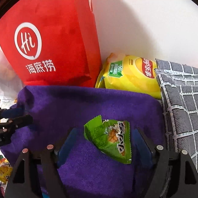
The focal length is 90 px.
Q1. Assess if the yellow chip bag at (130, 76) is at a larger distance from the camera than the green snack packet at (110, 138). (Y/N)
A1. Y

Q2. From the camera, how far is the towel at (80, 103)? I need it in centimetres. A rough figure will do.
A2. roughly 19cm

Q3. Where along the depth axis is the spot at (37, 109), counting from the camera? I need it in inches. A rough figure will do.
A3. roughly 8in

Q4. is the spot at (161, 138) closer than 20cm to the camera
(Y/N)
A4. Y

